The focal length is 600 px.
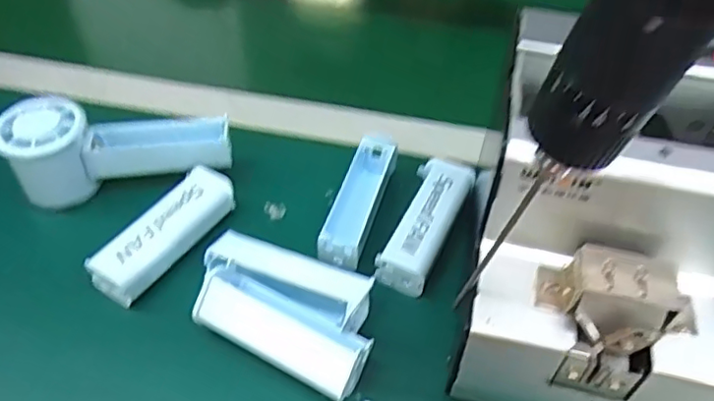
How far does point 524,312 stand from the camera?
0.291 m

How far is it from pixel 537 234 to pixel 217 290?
18.4 centimetres

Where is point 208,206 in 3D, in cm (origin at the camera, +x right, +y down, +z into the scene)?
(-10.1, 0.4, 40.7)

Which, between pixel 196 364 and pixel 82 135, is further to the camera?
pixel 82 135

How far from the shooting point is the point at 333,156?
454 millimetres

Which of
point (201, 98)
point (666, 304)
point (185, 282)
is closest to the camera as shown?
point (666, 304)

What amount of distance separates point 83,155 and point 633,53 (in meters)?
0.361

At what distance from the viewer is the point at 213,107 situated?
35.91 inches

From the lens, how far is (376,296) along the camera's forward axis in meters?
0.386

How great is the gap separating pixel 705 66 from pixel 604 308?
0.485ft

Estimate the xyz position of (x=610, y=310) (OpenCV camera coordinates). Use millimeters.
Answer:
(117, 51, 280)

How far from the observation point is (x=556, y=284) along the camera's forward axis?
29.6 centimetres

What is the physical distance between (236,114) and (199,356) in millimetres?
637

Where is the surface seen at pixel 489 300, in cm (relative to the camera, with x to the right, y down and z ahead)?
(6.5, 4.9, 29.4)

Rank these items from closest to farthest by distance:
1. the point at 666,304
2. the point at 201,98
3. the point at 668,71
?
the point at 668,71
the point at 666,304
the point at 201,98

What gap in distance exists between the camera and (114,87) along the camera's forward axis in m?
0.808

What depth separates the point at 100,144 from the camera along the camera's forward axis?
0.424 meters

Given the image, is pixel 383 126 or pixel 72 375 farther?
pixel 383 126

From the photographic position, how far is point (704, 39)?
6.55 inches

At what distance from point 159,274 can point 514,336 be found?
22.6cm

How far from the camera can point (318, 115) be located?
98.4 cm

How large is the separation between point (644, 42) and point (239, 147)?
338mm

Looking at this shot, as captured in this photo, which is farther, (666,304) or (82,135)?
(82,135)
